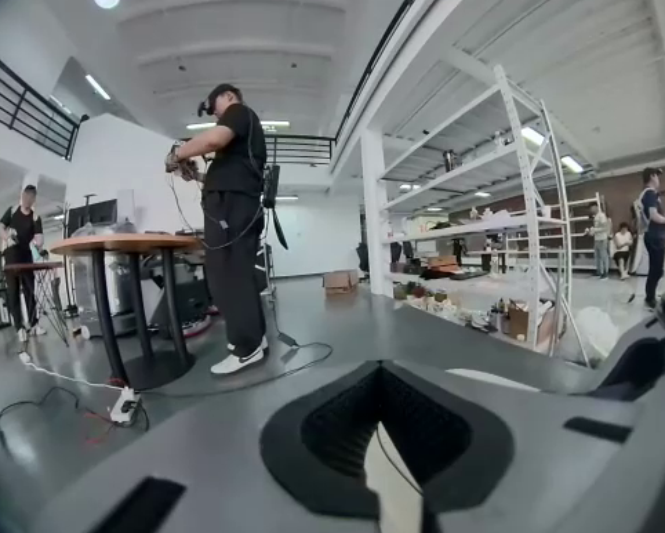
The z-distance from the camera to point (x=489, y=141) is 139 cm.
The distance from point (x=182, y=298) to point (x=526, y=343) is 251 cm.
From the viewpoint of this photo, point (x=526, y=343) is 83 cm away.
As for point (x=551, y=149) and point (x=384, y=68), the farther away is point (x=384, y=68).
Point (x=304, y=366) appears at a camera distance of 112 cm.
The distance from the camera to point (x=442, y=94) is 194 cm.
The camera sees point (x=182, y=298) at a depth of 167 cm.
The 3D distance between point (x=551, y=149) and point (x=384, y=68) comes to 190 cm.
